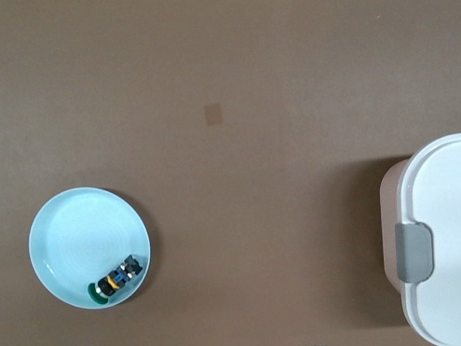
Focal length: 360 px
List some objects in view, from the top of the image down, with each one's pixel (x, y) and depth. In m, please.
1. light blue plate: [79, 235], 0.551 m
2. small toy figure: [108, 285], 0.526 m

